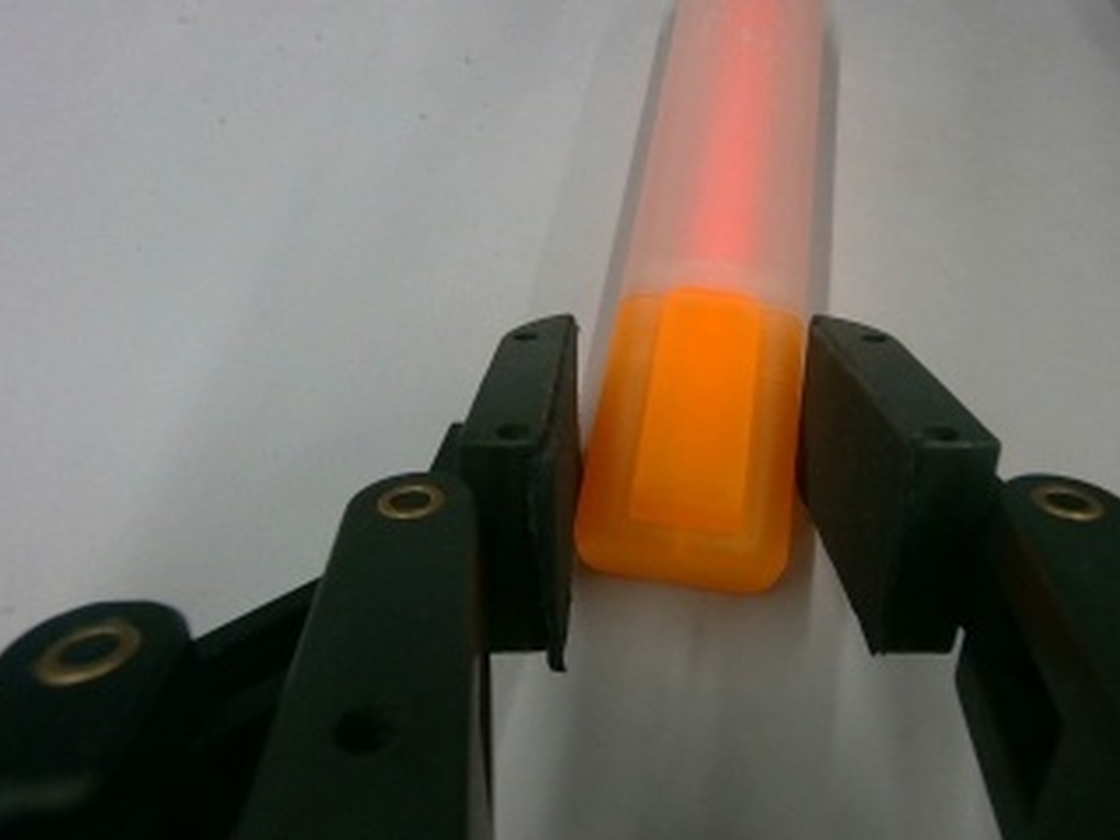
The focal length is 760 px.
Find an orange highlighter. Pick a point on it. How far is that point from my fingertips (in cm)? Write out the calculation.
Where the fingertips would meet: pixel (706, 463), depth ≈ 11.2 cm
Orange highlighter: pixel (691, 453), depth ≈ 8.4 cm
Forward = object depth - fingertip depth = 8.4 - 11.2 = -2.8 cm
Right of the fingertips ≈ -0.4 cm
Down from the fingertips ≈ -0.3 cm
Straight-line distance = √(forward² + right² + down²) = √((-2.8)² + (-0.4)² + (-0.3)²) = 2.8 cm
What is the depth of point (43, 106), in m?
0.141
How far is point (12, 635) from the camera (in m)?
0.098
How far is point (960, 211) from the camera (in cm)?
12.7
